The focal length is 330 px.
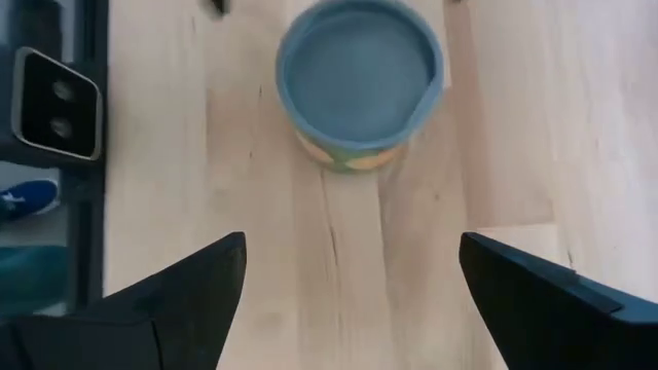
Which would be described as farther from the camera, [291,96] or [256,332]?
[256,332]

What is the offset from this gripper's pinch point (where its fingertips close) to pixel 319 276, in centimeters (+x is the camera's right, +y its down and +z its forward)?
(-1.4, 2.7, 6.2)

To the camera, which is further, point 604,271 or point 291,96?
point 604,271

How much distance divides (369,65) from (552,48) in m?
0.121

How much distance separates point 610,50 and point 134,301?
0.247 meters

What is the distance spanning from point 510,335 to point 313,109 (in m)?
0.099

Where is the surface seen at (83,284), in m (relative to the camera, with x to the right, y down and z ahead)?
(-0.126, 0.050, 0.173)

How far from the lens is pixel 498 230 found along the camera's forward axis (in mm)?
173

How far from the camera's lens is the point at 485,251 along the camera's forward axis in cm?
9.2

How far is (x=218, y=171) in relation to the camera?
17.8 cm

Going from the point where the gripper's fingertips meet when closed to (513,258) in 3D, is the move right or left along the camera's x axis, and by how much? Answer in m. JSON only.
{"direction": "right", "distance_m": 0.037}

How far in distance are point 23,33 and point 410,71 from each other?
17.2 centimetres

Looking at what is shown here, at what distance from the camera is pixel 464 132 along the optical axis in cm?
17.9

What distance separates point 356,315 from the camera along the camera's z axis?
16.9 centimetres

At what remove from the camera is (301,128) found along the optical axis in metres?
0.130

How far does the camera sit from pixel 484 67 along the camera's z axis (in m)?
0.183

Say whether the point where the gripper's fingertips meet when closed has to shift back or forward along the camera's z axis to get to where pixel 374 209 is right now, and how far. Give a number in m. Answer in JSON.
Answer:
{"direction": "forward", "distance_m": 0.066}

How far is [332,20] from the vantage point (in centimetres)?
13.0

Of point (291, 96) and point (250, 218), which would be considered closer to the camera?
point (291, 96)

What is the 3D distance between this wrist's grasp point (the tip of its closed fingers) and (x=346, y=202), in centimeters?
6.7

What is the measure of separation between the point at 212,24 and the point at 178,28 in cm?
1.9

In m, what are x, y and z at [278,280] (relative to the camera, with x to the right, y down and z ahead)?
(-0.024, 0.047, 0.172)

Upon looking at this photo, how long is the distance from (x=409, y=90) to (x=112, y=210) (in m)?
0.161

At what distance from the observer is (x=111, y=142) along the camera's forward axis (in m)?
0.181

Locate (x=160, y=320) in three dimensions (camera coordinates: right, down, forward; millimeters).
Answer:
(-30, 24, 60)
